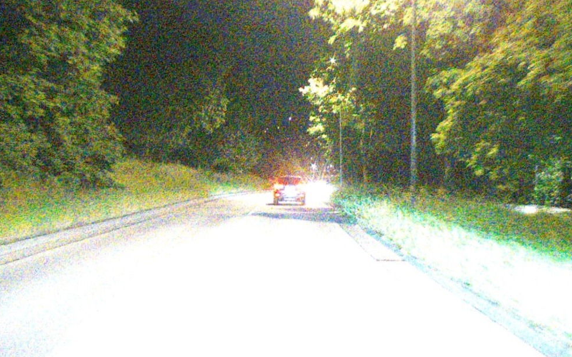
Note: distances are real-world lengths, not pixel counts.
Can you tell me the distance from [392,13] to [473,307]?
15033mm

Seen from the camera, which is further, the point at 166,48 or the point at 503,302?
the point at 166,48

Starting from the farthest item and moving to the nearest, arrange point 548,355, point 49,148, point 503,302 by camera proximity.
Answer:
1. point 49,148
2. point 503,302
3. point 548,355

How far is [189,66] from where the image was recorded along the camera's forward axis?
178 feet

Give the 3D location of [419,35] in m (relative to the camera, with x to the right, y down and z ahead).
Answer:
(4.04, -4.14, 28.62)

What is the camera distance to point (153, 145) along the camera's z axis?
57.2m

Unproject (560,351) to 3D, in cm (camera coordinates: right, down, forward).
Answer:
(235, 142, 807)

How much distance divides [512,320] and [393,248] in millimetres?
10527

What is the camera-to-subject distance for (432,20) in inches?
995

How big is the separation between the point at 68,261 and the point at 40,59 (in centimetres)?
890

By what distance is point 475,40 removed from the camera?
26.3m

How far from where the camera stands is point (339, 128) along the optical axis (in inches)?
2786

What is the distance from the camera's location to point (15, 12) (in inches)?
1038

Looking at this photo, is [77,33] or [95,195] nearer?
[77,33]

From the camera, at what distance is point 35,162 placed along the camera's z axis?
28.3 m

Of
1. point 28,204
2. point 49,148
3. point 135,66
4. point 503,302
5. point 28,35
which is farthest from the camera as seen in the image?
point 135,66

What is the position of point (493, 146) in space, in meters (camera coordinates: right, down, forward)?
(3.41, -0.49, 15.46)

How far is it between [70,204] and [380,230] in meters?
7.85

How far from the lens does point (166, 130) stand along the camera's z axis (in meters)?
57.7

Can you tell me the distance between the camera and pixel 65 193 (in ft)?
79.5

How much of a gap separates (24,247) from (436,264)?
8602mm

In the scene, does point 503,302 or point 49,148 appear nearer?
point 503,302

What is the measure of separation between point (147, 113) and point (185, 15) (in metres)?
6.88
